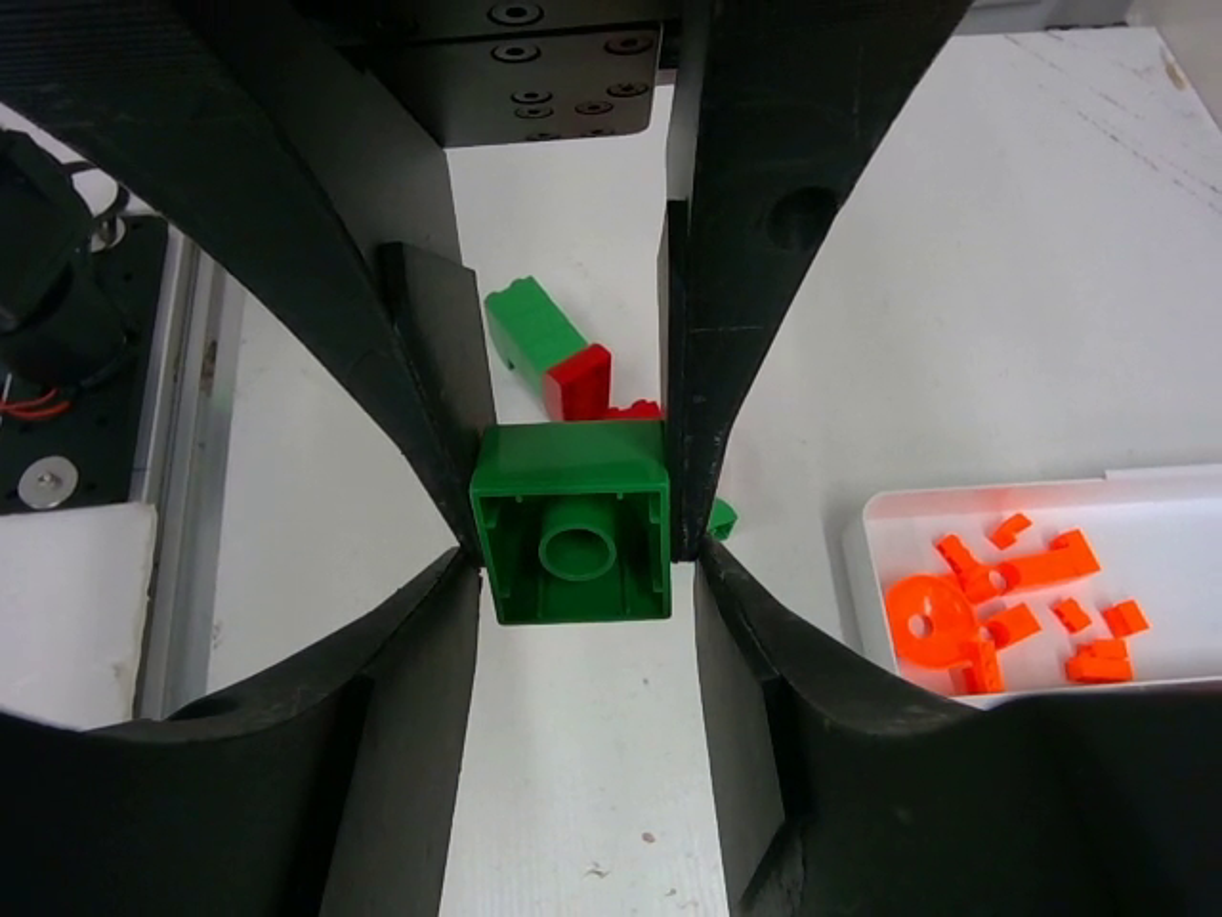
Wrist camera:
Is the green brick at (569, 497) more than 8 cm in width?
no

Does the green brick at (569, 497) or the white tray sit farther from the camera?
the white tray

what's the real distance the white tray at (1152, 520) to the green brick at (569, 497)
Use cm.
about 41.6 cm

